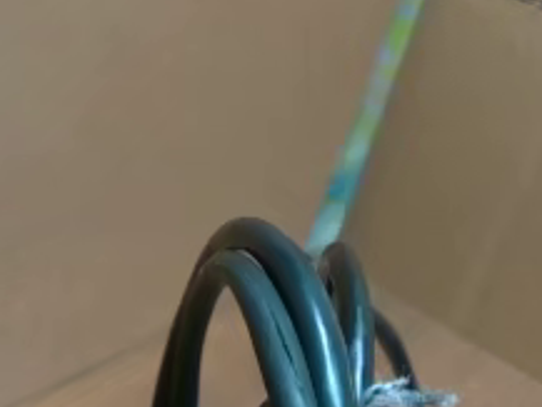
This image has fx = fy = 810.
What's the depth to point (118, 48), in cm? about 65.0 centimeters
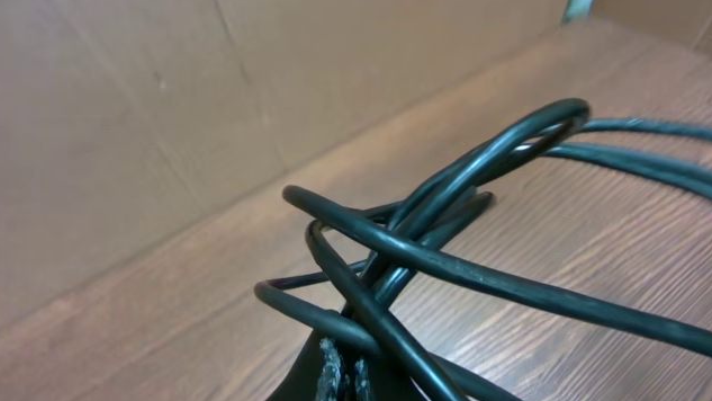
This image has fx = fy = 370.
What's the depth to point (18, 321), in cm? about 51.7 centimeters
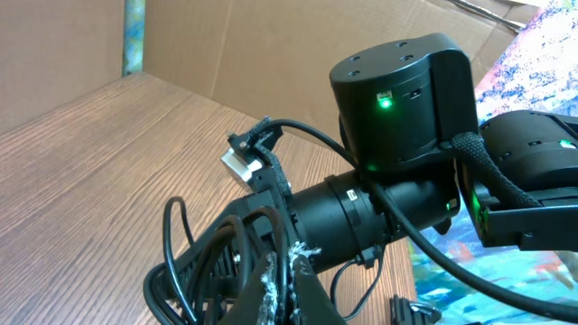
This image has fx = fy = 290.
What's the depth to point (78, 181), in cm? about 48.9 centimeters
